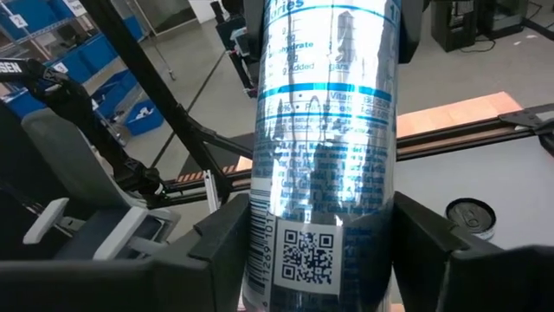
(1) Depth check: is point 423,89 in front of point 437,211 from the camera's point of view? Yes or no?
Solution: no
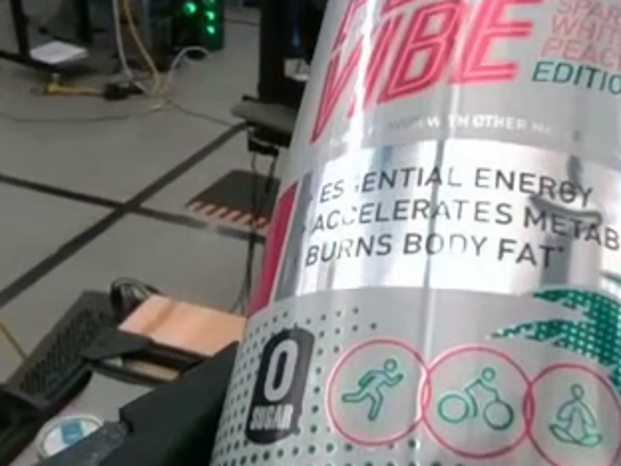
(2) Depth check: is point 345,10 in front of point 158,180 from the camera's point of view? Yes or no?
Solution: yes
